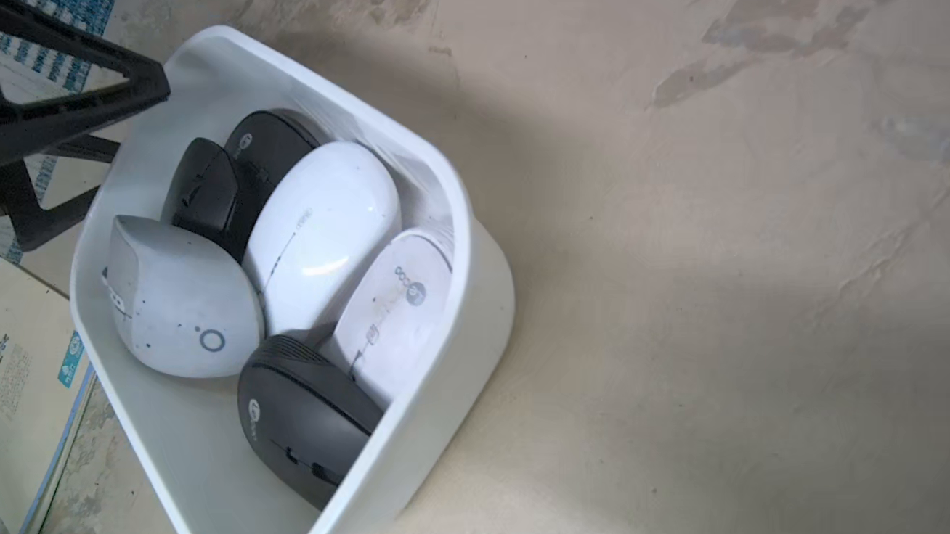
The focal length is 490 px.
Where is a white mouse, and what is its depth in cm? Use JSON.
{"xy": [189, 320], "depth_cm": 22.0}
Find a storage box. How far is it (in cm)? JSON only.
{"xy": [228, 88], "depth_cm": 26.7}
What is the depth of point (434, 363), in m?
0.154
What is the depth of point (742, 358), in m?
0.170
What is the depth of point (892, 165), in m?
0.160
